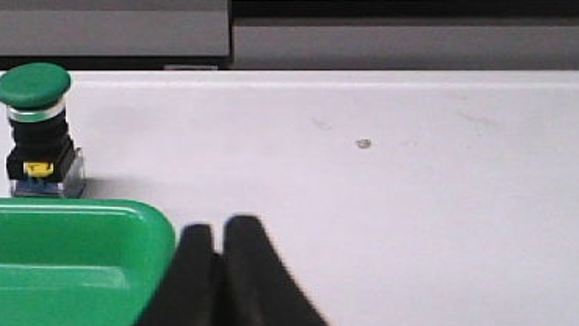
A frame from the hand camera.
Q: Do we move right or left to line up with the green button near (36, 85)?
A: left
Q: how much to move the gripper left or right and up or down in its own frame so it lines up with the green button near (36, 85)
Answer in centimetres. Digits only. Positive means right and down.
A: (-9.1, 7.1)
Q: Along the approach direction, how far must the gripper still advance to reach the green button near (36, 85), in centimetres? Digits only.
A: 25.9
